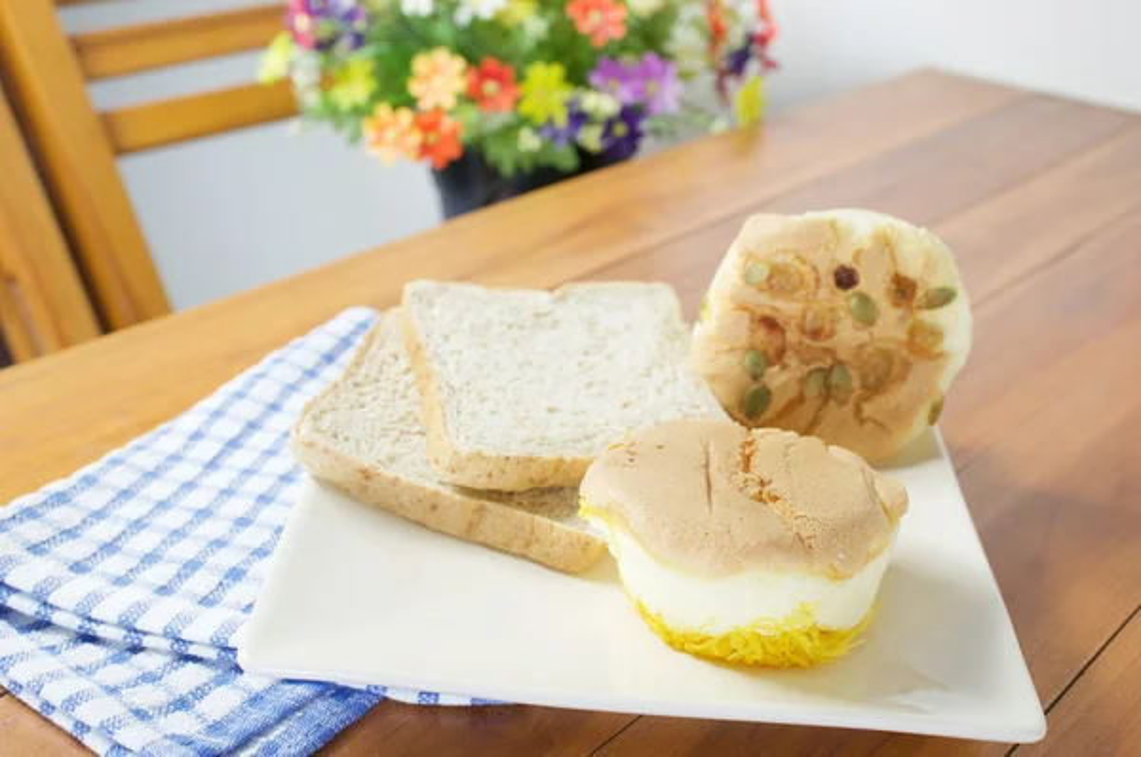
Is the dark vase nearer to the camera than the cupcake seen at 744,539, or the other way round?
the cupcake
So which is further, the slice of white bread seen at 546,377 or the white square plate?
the slice of white bread
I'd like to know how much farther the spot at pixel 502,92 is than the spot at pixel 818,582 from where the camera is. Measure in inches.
~15.7 in
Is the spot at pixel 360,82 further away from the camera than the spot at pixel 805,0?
no
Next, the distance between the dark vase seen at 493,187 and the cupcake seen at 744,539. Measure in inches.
~20.1 in
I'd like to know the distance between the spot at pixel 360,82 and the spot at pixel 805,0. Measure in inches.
~15.1 in
